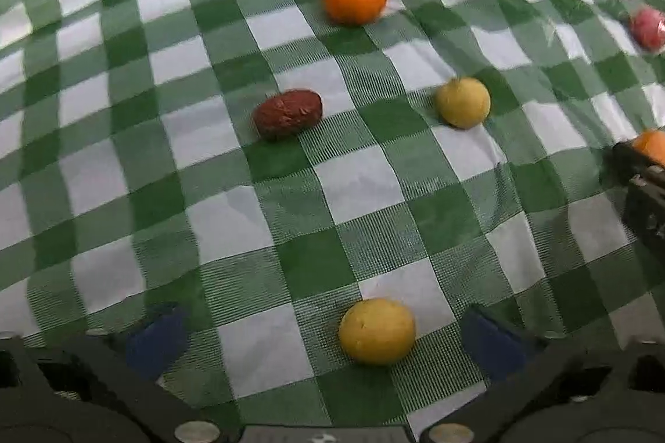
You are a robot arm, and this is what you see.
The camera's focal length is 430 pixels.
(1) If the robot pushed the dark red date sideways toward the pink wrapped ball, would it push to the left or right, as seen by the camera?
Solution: Right
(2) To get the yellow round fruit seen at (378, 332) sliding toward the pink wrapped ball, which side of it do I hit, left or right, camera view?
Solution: Left
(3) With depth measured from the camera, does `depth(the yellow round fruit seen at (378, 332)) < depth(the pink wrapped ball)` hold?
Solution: Yes
